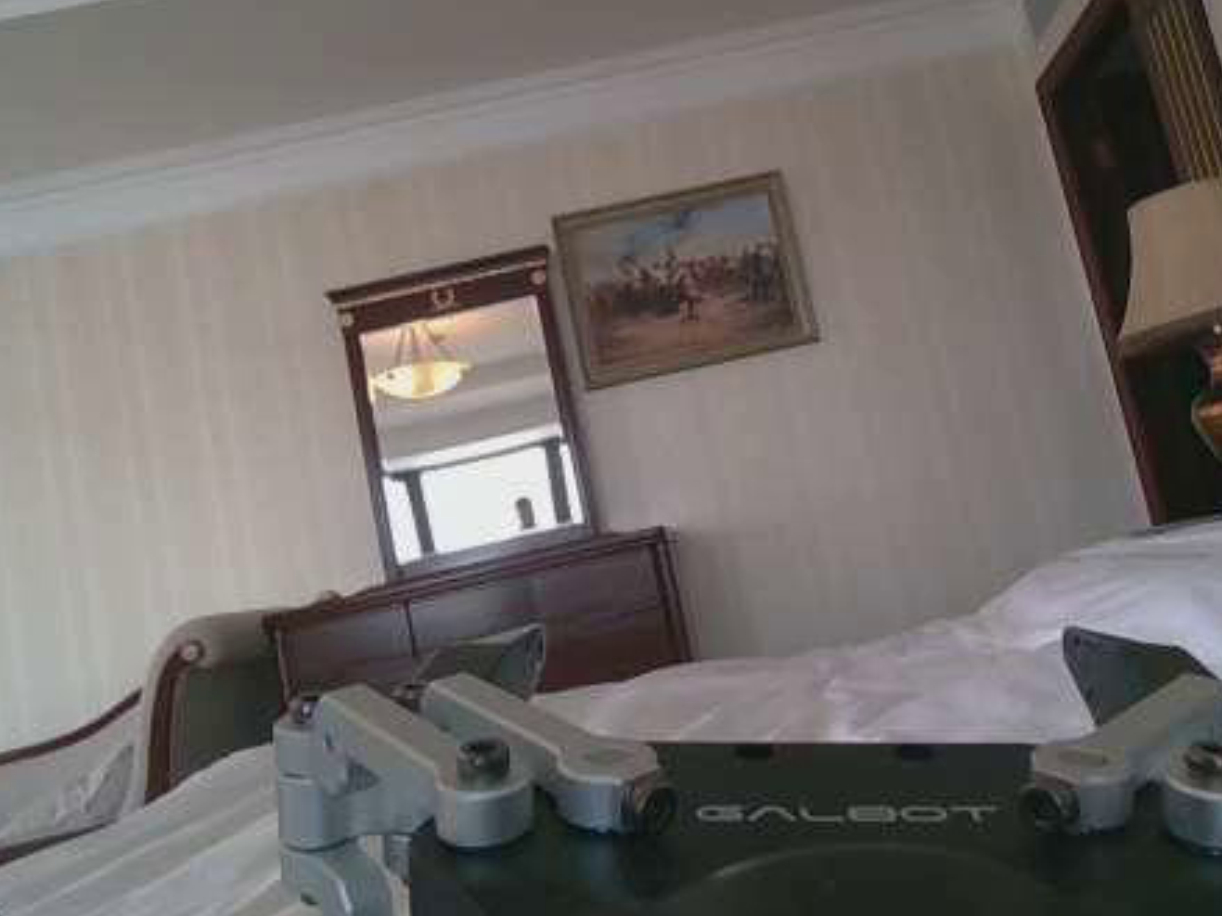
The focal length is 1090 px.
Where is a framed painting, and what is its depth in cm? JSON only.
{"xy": [686, 279], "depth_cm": 364.4}
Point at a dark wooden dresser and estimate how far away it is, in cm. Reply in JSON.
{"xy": [605, 597], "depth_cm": 304.2}
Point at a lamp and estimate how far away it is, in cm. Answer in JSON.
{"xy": [1209, 271], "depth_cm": 224.9}
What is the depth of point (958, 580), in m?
3.529
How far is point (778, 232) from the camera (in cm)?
367.3
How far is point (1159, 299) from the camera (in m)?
2.329
